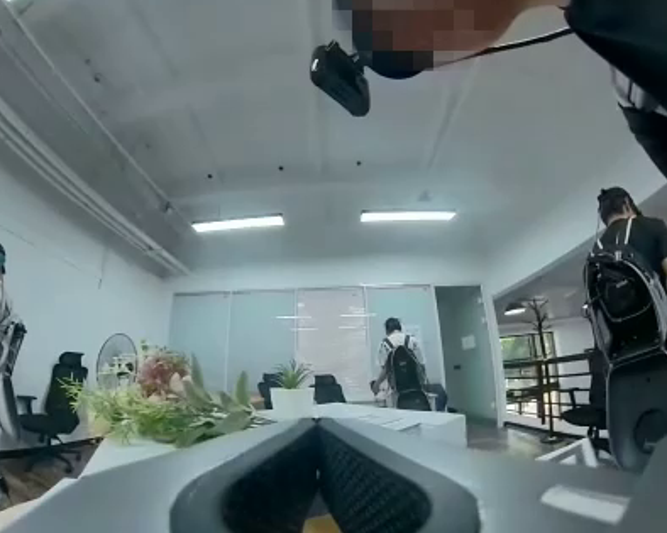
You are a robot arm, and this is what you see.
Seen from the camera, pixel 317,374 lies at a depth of 3.70 meters.
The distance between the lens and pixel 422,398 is 2.31 meters.
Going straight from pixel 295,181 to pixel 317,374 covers 2.97 meters.
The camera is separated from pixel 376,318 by 4.10 meters.
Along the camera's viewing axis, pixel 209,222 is 3.18 meters out.
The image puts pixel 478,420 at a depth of 3.85 meters.
